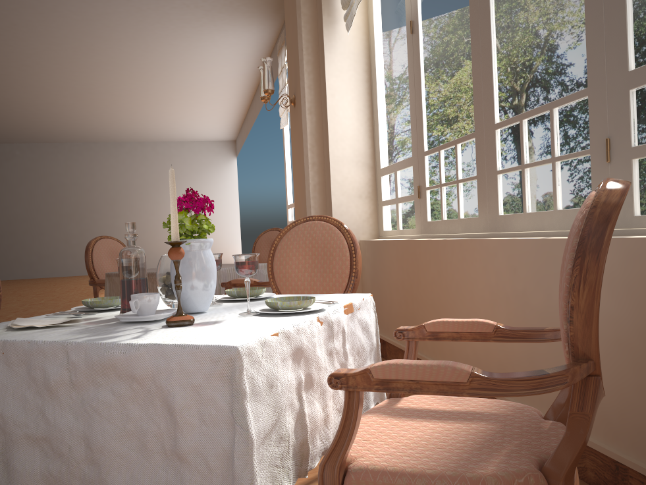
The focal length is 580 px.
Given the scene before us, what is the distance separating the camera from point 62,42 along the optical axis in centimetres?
901

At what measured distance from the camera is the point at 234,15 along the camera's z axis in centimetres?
826

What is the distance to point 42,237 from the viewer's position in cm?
1742

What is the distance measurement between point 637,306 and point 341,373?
1.04 m

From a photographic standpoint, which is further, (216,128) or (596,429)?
(216,128)

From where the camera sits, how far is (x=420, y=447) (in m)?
1.12

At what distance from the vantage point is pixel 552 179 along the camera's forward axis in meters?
2.26

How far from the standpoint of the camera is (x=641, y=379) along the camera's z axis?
1632mm

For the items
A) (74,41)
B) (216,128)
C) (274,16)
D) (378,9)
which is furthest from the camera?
(216,128)

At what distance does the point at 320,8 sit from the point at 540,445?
3910 mm

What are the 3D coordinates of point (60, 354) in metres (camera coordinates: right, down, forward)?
(-0.49, 0.21, 1.08)

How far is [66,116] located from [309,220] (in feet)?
44.4

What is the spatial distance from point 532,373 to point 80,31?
362 inches

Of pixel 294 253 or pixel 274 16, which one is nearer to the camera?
pixel 294 253

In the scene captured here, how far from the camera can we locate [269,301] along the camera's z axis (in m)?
1.38

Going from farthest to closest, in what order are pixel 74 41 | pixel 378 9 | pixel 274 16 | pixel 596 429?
1. pixel 74 41
2. pixel 274 16
3. pixel 378 9
4. pixel 596 429

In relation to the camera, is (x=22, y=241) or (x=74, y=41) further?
(x=22, y=241)

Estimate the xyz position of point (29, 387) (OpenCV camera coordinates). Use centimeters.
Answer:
(-56, 28, 111)

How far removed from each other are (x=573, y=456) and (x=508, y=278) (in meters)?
1.37

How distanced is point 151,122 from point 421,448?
15.3 meters

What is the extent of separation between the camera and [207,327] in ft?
3.80

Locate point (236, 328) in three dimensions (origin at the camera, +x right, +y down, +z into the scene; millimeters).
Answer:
(-168, 167, 1130)

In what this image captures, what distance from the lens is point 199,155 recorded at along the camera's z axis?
18395mm
